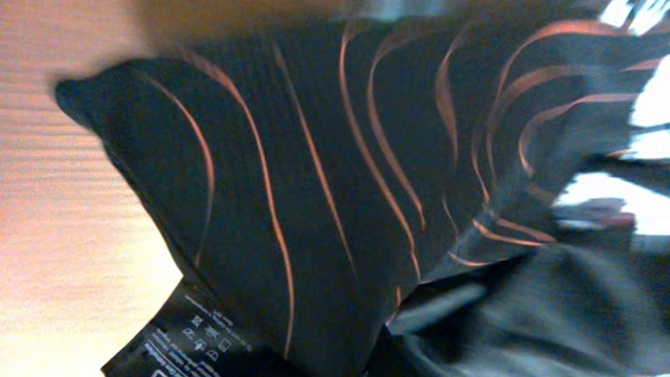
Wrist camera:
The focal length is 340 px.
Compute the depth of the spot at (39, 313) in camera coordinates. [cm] ~14.6 centimetres
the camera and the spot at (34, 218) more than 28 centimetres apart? no
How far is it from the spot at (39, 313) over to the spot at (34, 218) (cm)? ~4.7 centimetres
